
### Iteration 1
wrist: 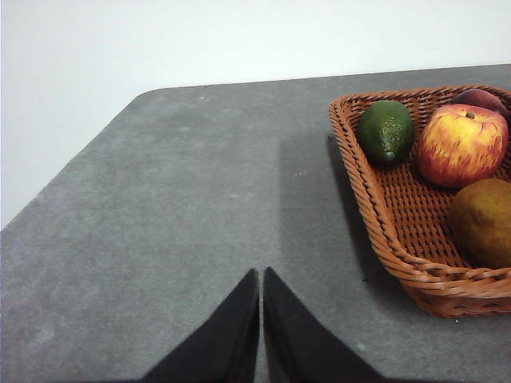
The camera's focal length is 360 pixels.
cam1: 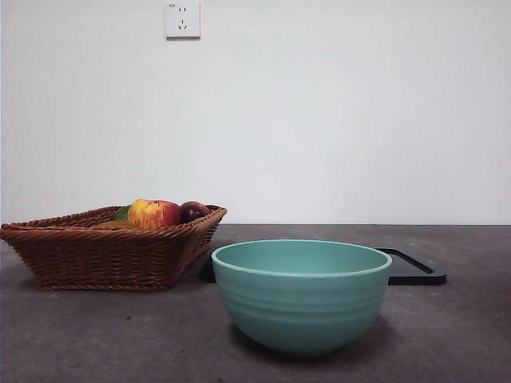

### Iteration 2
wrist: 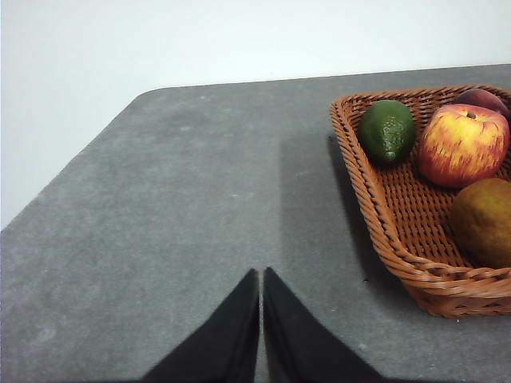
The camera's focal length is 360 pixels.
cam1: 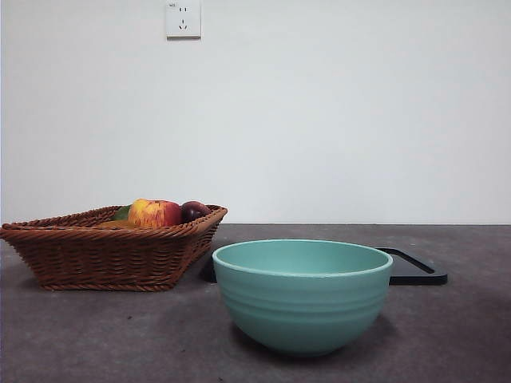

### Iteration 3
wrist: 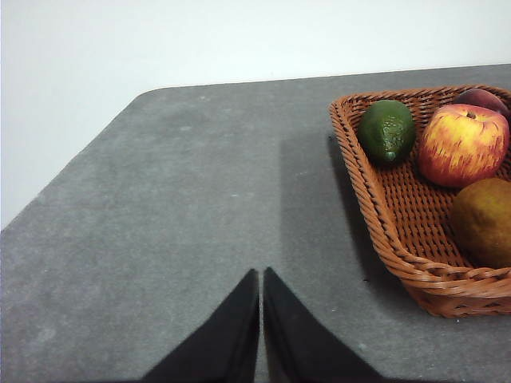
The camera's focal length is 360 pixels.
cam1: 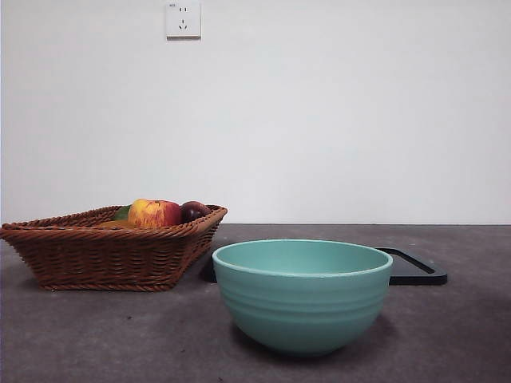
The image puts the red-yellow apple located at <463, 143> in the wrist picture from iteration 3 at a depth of 29.5 centimeters.
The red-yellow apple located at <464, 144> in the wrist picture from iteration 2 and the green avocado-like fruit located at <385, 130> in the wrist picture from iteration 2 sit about 7.2 centimeters from each other.
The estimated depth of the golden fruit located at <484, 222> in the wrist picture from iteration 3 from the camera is 24.2 centimeters.
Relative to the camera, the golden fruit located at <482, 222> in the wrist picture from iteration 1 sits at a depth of 24.3 centimeters.
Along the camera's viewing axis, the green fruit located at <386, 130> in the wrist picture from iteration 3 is 34.8 centimeters out.
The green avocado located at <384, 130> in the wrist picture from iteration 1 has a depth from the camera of 34.8 centimeters.
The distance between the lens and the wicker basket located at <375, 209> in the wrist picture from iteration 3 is 24.8 centimeters.
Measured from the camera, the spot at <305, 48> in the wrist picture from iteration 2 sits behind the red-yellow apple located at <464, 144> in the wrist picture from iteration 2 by 38.2 centimeters.
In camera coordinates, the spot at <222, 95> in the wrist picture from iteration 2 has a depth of 66.1 centimeters.
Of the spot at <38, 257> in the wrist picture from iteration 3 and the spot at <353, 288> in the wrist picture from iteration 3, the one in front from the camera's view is the spot at <353, 288> in the wrist picture from iteration 3.
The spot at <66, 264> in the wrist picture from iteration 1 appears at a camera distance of 30.8 centimeters.
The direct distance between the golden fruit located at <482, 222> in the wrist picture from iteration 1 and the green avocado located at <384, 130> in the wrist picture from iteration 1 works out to 13.5 centimeters.
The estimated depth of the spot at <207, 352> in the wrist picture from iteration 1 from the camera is 7.5 centimeters.
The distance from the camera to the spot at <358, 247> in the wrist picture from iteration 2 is 29.7 centimeters.
